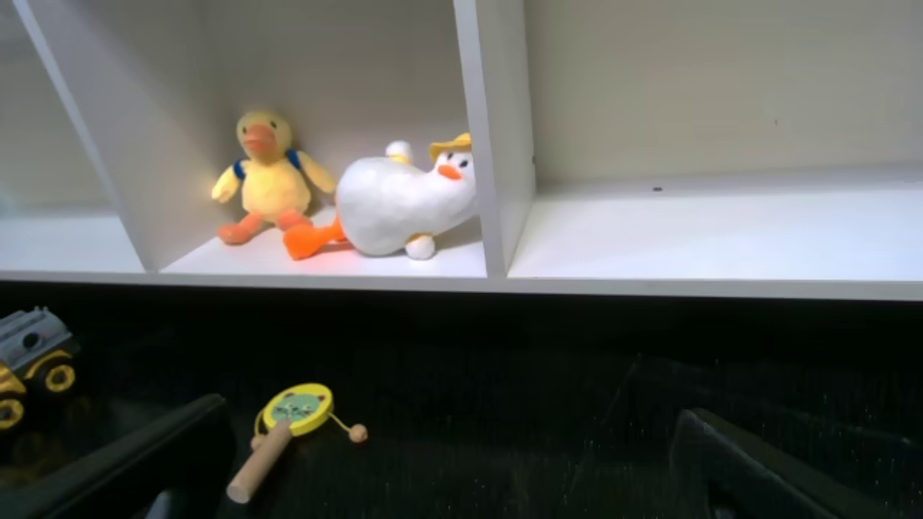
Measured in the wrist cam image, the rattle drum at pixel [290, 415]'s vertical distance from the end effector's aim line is 18 cm down.
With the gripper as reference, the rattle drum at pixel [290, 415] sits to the left.
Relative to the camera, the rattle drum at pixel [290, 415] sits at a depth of 34 cm.
